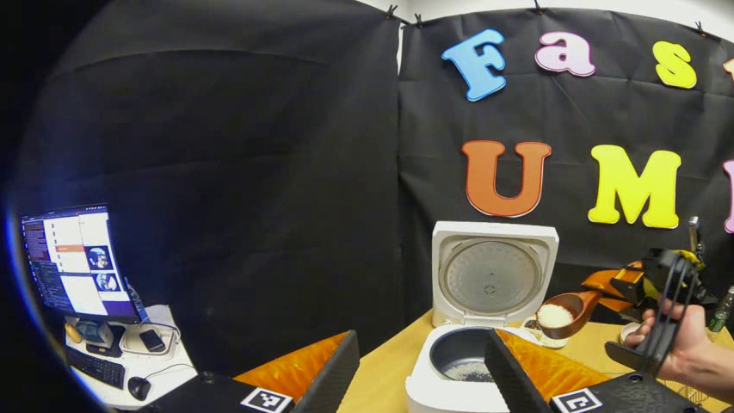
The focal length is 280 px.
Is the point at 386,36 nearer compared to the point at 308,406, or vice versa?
the point at 308,406

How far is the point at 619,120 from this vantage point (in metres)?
0.526

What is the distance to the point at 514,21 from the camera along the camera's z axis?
68.7 centimetres

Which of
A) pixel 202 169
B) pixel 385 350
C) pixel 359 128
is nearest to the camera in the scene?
pixel 385 350

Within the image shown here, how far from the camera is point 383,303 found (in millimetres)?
963

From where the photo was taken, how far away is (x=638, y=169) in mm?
501

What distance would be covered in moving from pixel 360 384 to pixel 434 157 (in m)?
0.814

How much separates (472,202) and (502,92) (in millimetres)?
447

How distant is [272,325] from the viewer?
0.744 meters

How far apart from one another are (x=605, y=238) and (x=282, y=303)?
3.313ft

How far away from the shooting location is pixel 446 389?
26.7 centimetres

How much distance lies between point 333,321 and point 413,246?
0.426 meters

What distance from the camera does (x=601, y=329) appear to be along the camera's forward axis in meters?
0.455

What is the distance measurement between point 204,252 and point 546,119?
109.7 cm

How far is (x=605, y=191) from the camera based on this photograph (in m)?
0.580

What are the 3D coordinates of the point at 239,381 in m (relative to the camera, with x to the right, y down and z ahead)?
(-0.054, 0.071, 0.075)

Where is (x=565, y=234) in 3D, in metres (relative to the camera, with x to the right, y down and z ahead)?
(0.594, 0.094, 0.667)

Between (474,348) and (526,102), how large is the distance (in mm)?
821

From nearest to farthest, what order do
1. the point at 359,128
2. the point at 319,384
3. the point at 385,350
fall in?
the point at 319,384 → the point at 385,350 → the point at 359,128

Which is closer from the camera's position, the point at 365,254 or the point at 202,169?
the point at 202,169

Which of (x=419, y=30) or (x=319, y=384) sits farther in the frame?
(x=419, y=30)

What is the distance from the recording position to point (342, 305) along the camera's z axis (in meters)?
0.877

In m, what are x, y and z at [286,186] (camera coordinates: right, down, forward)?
(-0.237, -0.066, 0.773)
